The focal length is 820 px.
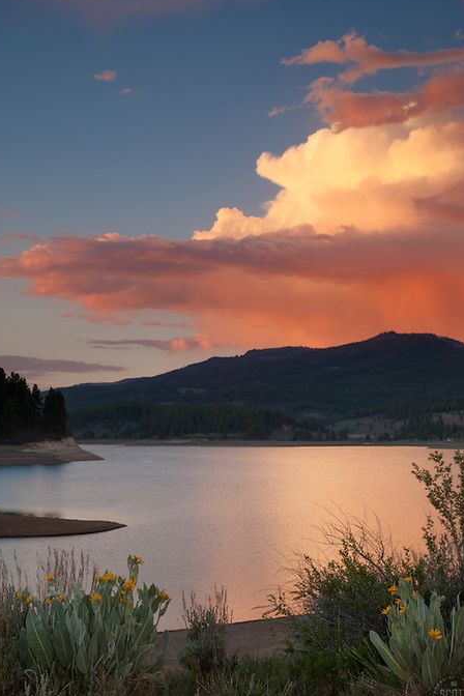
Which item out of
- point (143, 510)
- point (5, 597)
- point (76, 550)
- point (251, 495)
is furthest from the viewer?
point (251, 495)

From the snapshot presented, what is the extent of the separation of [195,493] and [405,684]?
57.1m

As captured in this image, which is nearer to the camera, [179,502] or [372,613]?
[372,613]

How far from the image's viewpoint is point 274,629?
18.4 metres

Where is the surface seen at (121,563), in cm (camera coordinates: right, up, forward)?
(-411, -806, 3064)

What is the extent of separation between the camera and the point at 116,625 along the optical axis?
913 centimetres

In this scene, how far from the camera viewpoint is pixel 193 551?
111 feet

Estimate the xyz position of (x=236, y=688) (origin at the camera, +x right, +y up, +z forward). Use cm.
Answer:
(5, -366, 884)

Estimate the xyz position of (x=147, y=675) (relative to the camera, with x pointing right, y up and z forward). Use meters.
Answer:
(-0.95, -3.71, 9.29)

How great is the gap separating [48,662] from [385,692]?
143 inches

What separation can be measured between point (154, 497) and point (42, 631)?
52895 mm

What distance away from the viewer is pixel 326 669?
9855 millimetres

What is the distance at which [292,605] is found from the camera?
21.0 m

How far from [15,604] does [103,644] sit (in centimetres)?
157

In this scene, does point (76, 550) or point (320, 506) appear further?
point (320, 506)

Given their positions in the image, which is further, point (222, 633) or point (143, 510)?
point (143, 510)

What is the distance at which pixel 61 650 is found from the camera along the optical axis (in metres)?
9.08

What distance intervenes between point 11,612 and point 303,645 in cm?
404

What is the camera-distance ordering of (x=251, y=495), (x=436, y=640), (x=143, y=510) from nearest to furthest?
(x=436, y=640), (x=143, y=510), (x=251, y=495)

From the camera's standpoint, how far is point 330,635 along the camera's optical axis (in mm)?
11027

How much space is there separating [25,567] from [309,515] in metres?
24.5

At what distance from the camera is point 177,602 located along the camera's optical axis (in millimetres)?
23635

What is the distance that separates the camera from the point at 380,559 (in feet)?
38.7
